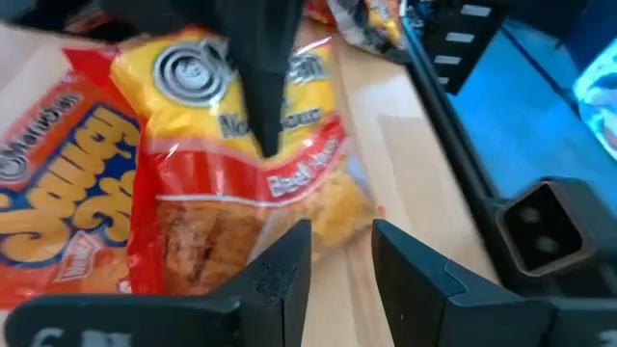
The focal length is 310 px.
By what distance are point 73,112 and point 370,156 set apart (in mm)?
183

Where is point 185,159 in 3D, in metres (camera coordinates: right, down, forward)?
(-0.044, -0.006, 0.109)

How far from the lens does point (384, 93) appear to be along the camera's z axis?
0.292m

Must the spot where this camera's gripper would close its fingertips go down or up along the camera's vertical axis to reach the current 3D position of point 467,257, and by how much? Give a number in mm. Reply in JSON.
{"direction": "down", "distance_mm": 33}

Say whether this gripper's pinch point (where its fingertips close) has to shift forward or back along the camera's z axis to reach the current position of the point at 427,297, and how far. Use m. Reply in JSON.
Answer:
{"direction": "back", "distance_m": 0.045}

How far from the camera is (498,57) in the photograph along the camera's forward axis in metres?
2.063

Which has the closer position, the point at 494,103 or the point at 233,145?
the point at 233,145

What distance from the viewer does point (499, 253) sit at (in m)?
0.195

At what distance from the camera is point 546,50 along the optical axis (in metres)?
2.157

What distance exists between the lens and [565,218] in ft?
0.529

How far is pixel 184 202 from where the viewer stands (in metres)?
0.110

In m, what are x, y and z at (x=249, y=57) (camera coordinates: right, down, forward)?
(-0.024, -0.046, 0.120)

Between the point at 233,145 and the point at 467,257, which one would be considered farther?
the point at 467,257

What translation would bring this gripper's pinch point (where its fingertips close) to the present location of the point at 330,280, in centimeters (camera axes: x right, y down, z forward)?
(0.1, 4.0, 6.8)

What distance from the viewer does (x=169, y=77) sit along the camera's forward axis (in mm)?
107

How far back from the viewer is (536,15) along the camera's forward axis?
7.290 feet

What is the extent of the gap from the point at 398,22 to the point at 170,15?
0.264 metres

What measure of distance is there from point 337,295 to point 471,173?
0.145 meters

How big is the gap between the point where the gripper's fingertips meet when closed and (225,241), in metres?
0.044

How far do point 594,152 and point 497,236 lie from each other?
191.0cm

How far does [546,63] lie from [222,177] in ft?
8.584

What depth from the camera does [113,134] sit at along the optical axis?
0.465ft

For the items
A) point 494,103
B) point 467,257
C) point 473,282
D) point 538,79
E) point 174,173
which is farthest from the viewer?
point 538,79

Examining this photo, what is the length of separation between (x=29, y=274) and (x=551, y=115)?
7.222ft

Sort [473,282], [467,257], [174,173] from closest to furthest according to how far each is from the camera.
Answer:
[473,282] → [174,173] → [467,257]

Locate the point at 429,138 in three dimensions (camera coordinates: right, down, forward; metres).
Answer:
(0.100, -0.033, 0.264)
